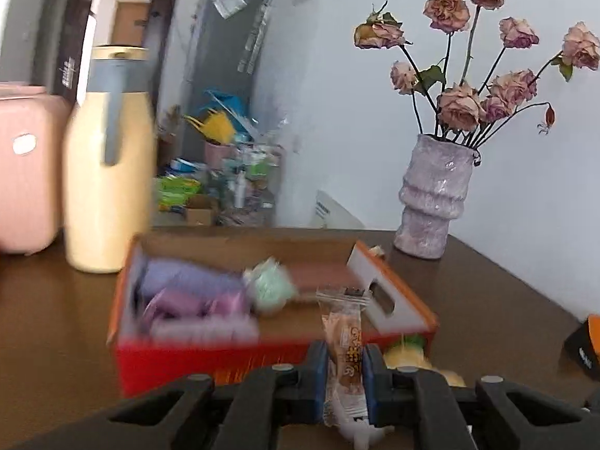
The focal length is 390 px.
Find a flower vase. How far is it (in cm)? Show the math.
Pixel: (436, 179)
Edge pixels: (400, 189), (463, 207)
Apparent size = √((463 - 400)² + (207 - 189)²) = 66 px
True size ≈ 13.0 cm
Distance from the camera = focal length · true size / apparent size = 390 · 13.0 / 66 = 76.8 cm
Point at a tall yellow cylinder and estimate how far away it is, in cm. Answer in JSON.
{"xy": [110, 137], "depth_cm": 38.6}
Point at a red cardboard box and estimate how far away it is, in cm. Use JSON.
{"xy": [148, 364], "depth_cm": 28.8}
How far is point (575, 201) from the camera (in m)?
0.678
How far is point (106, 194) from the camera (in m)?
0.436
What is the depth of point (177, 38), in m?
3.646
